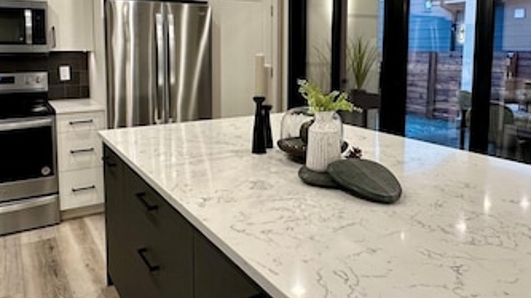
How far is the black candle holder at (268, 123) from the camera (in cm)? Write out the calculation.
Edges: (267, 103), (269, 149)
Actual size ≈ 19.3 cm
Size in pixels = √((269 − 267)² + (149 − 103)²) = 46 px
Focal length ≈ 430 px
Distance = focal length × actual size / size in pixels = 430 × 19.3 / 46 = 180.4 cm
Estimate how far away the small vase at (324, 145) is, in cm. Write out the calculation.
Edges: (327, 111), (321, 172)
Actual size ≈ 20.2 cm
Size in pixels = √((327 − 321)² + (172 − 111)²) = 61 px
Distance = focal length × actual size / size in pixels = 430 × 20.2 / 61 = 142.4 cm
